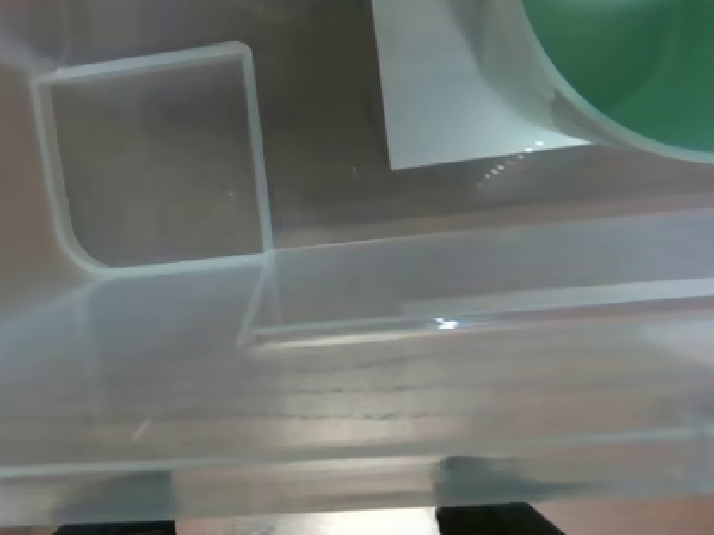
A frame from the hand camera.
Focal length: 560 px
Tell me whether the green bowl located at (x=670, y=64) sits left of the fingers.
no
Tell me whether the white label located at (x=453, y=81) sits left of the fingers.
no
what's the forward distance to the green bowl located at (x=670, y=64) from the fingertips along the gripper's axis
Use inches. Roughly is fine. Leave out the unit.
4
